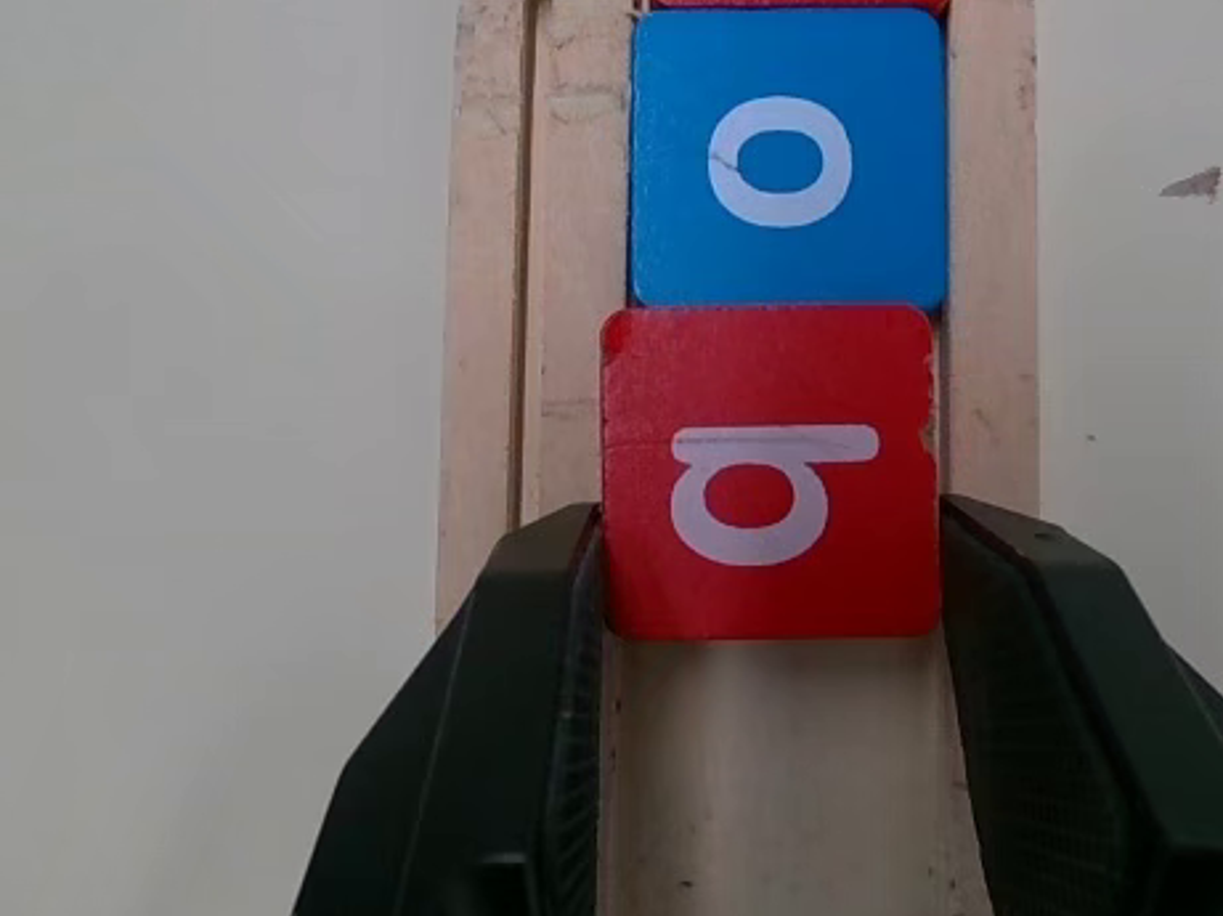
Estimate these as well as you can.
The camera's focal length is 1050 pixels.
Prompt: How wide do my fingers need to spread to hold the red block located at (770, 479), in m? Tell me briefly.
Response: About 0.030 metres, judging by the image.

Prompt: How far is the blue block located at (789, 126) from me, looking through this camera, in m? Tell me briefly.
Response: Close to 0.106 metres.

